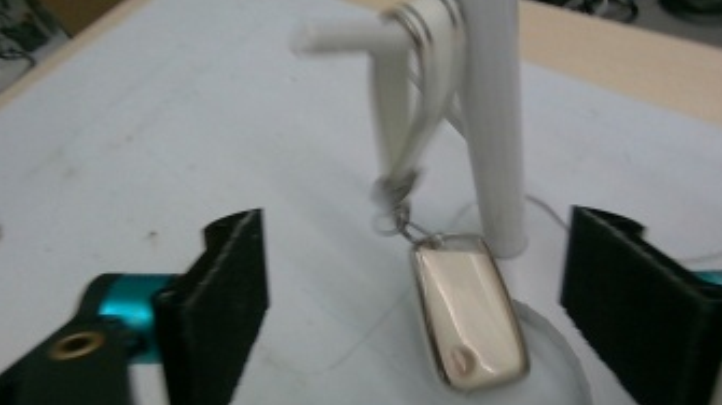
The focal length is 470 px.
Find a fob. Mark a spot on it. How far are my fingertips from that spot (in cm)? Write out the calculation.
Where the fingertips would meet: at (402, 248), depth ≈ 11.2 cm
Fob: at (475, 339), depth ≈ 18.6 cm
Forward = object depth - fingertip depth = 18.6 - 11.2 = 7.4 cm
Right of the fingertips ≈ 3.5 cm
Down from the fingertips ≈ 4.0 cm
Total distance = √(forward² + right² + down²) = √(7.4² + 3.5² + 4.0²) = 9.1 cm
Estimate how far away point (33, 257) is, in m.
0.335
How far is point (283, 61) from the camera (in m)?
0.384
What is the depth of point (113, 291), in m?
0.078
